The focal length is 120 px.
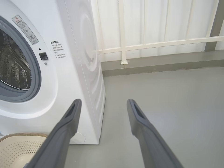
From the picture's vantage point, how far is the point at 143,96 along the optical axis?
32.21 inches

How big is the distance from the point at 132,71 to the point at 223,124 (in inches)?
27.66

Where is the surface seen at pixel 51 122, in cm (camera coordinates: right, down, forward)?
(-25.2, 16.6, 45.8)

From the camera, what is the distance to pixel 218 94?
73.2cm

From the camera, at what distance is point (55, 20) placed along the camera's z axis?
0.257 meters

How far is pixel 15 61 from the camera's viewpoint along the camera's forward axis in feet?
1.470

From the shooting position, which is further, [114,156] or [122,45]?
[122,45]

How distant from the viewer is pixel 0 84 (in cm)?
45.0

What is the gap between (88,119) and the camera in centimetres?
43.5

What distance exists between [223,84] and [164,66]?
40.6cm

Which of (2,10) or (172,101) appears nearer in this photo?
(2,10)

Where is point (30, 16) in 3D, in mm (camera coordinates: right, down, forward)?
(-197, -165, 251)

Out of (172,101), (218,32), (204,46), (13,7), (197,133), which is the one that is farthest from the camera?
(204,46)

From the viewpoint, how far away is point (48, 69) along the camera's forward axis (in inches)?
13.65

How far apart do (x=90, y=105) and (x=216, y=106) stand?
0.690 meters

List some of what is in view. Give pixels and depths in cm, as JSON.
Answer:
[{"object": "white railing", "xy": [161, 43], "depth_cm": 105.4}, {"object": "low kerb", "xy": [172, 62], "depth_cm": 103.9}]

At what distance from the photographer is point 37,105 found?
0.430 meters

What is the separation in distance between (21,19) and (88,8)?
0.271 meters
